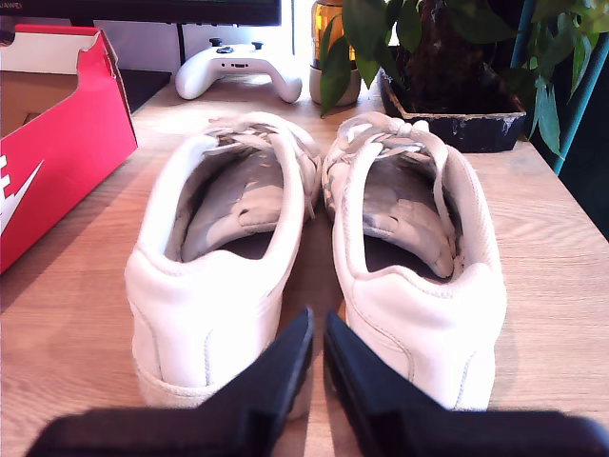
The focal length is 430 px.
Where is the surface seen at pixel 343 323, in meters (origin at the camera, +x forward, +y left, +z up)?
(0.117, -0.009, -0.026)

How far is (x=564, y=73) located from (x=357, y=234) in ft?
1.320

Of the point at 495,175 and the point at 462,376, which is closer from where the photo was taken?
the point at 462,376

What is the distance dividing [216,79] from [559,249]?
1.443 ft

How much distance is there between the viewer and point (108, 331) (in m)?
0.265

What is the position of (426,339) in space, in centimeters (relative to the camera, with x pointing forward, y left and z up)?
(17.5, -4.7, -4.5)

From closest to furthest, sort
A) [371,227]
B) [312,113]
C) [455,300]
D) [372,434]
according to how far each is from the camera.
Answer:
1. [372,434]
2. [455,300]
3. [371,227]
4. [312,113]

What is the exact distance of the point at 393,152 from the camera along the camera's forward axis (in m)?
0.257

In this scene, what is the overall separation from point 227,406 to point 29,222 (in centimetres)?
30.6

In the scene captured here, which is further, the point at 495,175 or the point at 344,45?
the point at 344,45

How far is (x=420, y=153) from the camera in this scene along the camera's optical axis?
0.853 feet

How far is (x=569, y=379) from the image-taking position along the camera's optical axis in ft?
0.792

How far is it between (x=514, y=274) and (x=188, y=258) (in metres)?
0.222

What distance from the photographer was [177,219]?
25.7 cm

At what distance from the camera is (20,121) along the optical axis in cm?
44.7

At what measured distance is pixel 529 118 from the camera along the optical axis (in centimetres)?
45.5

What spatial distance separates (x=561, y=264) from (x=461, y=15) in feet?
0.760

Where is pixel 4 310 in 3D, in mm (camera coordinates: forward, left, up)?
(277, 195, -52)

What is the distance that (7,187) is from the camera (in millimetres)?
293

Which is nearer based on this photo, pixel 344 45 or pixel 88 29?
pixel 88 29

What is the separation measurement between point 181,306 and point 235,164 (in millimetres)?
132

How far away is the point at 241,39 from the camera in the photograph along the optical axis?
22.14 inches

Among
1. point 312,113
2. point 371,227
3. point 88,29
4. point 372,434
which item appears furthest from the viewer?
point 312,113
